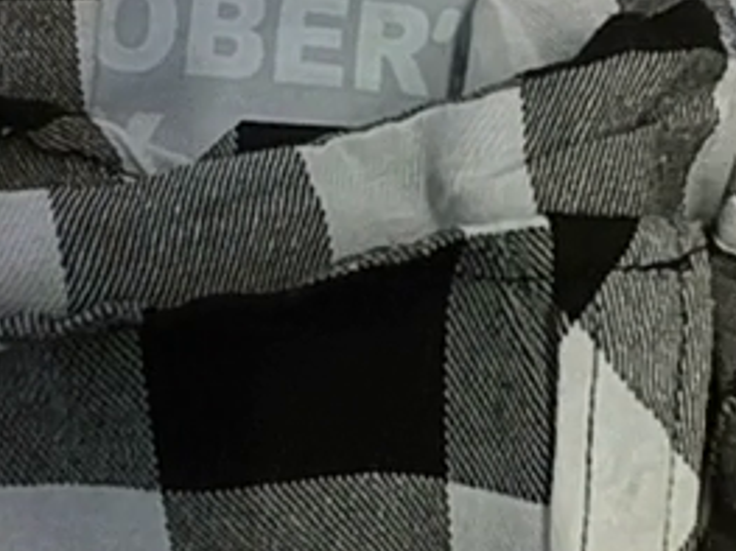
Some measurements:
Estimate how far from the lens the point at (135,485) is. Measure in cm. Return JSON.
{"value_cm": 12.5}
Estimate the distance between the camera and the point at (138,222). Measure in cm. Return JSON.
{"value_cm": 12.6}
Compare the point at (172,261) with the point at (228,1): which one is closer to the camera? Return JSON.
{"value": "point at (172,261)"}
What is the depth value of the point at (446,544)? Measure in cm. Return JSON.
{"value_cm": 13.3}
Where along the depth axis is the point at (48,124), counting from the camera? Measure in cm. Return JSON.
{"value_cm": 13.8}
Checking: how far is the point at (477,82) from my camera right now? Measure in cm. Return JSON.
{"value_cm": 15.1}
